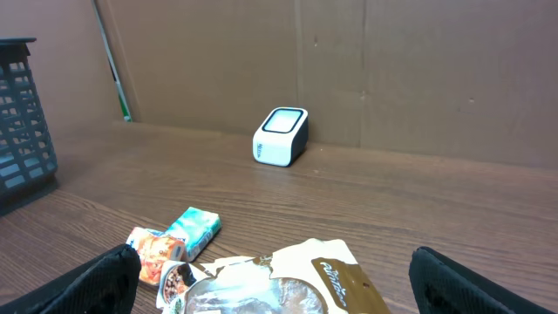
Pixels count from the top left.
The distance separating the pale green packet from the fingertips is 0.308 m.
